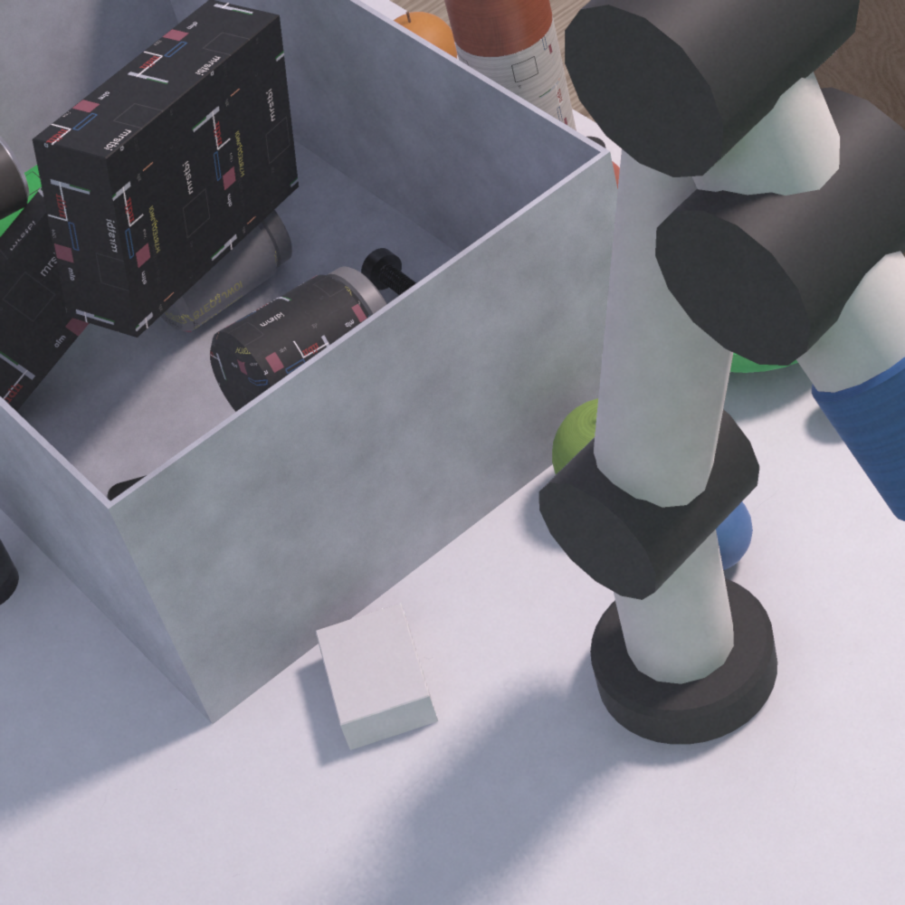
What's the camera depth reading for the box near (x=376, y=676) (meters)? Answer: 1.42
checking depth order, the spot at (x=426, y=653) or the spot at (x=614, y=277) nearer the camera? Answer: spot at (x=614, y=277)
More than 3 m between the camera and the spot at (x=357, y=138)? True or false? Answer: False.
